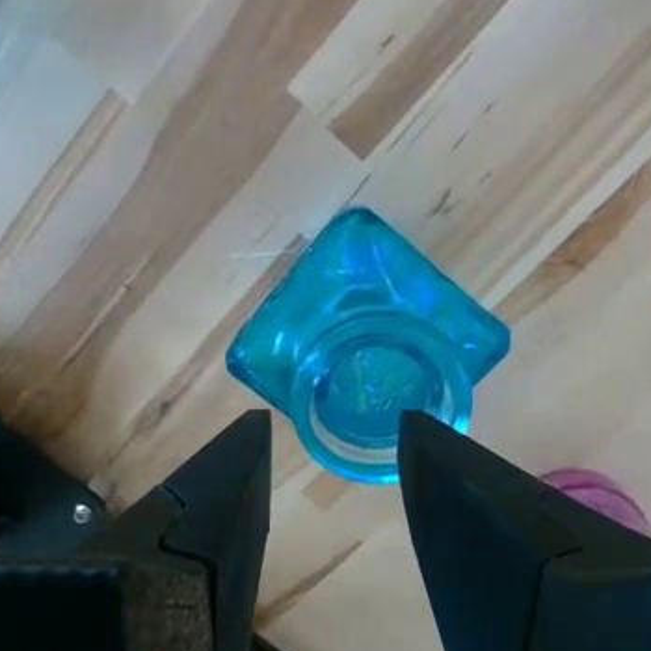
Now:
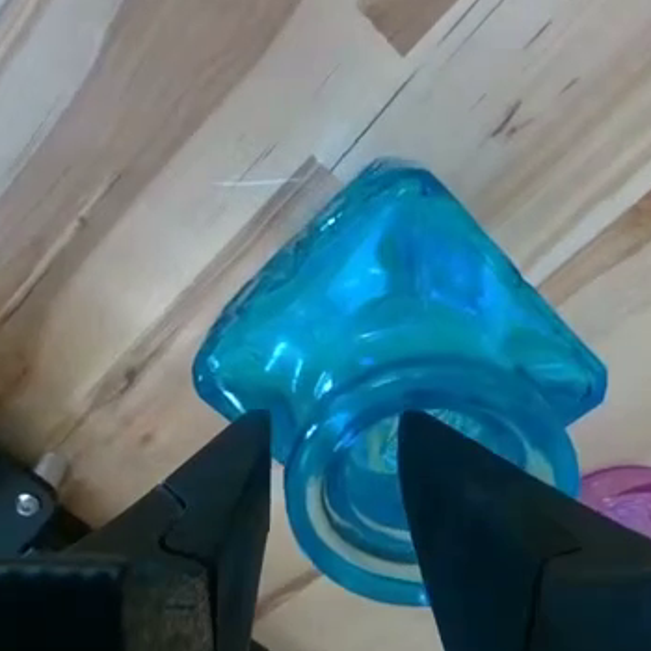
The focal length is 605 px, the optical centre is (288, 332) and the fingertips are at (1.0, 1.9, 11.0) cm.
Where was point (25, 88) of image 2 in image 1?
[89, 191]
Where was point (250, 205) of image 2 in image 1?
[255, 271]
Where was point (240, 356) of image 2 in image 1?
[257, 346]
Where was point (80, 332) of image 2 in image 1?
[126, 374]
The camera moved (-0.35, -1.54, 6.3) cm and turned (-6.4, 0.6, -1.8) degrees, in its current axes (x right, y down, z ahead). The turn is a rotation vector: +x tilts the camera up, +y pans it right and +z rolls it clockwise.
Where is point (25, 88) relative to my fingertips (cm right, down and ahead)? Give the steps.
Match in image 1: (89, 191)
Lens distortion: small
Corrected for the turn = (89, 191) rotated by (6.4, -0.6, 1.8) degrees = (81, 110)
Parallax in x = 81 - 25 = 56 px
Pixels from centre = 81 - 288 = -207 px
Depth = (focal length * move right - pixels from centre * move ahead) / parallax = (605 * (-0.35) - (-207) * 6.3) / 56 = (-211.75 - (-1304.1)) / 56 = 1092.35 / 56 = 19.5 cm
Right of the camera: about -8.6 cm
Down from the camera: about -8.0 cm
Offset = (right, down, depth) - fingertips = (-8.6, -8.0, 19.5) - (1.0, 1.9, 11.0) = (-9.6, -9.9, 8.5) cm
Between the fingers? no
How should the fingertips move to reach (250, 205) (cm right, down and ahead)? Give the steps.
Match in image 1: (255, 271)
Lens distortion: small
Corrected for the turn = (255, 271) rotated by (6.4, -0.6, 1.8) degrees = (251, 200)
Parallax in y = 200 - 205 = -5 px, too small to triangulate
Depth: about 20.5 cm
Right of the camera = (x - centre x) * depth / focal length = (250 - 288) * 20.5 / 605 = -1.3 cm
Down from the camera = (y - centre y) * depth / focal length = (205 - 332) * 20.5 / 605 = -4.3 cm
Offset = (right, down, depth) - fingertips = (-1.3, -4.3, 20.5) - (1.0, 1.9, 11.0) = (-2.3, -6.2, 9.5) cm
Between the fingers? no
